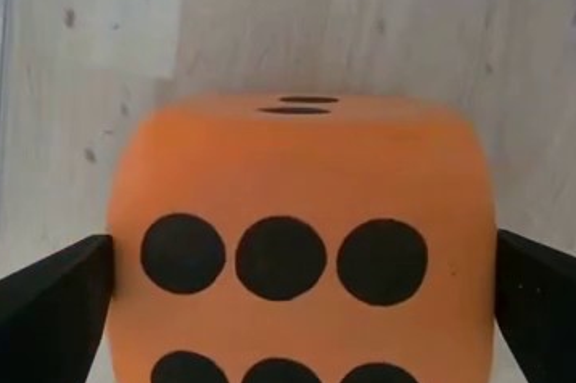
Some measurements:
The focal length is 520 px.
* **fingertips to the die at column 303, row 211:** 0.001 metres right / 0.013 metres up / 0.009 metres back.
